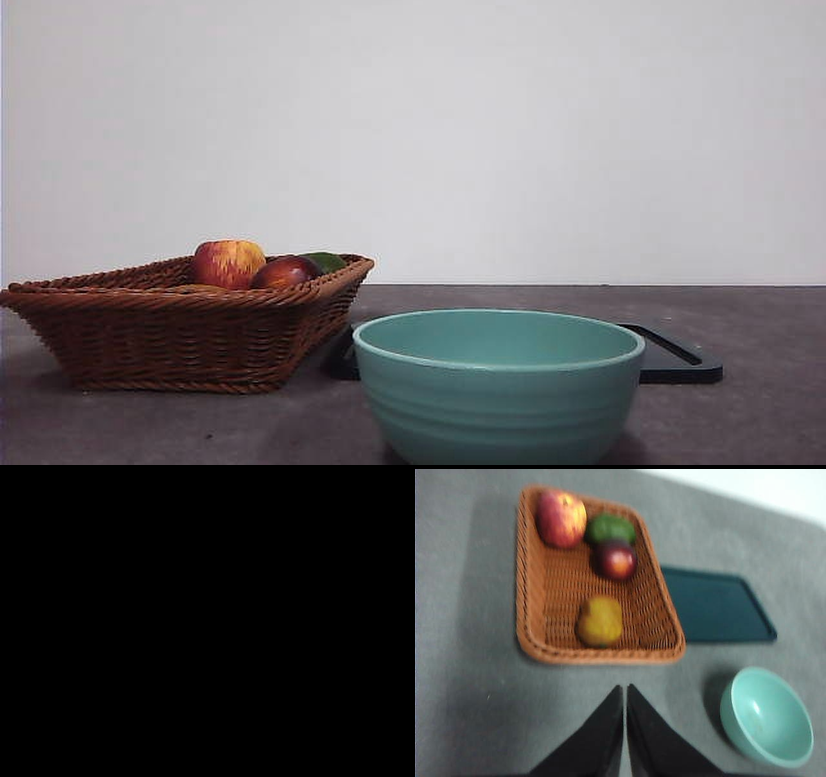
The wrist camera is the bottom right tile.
<question>what is distance of the wicker basket at 537,597 to the camera
Give it in millimeters. Number only.</question>
<answer>350</answer>
<question>how far the yellow-brown fruit at 599,621 from gripper fingers
Give it in millimeters. Number only.</question>
<answer>220</answer>
<question>how far left-right is the wicker basket at 537,597 relative to the hand
Give it in millimeters. Number only. Use signs: + is right.</question>
<answer>-106</answer>
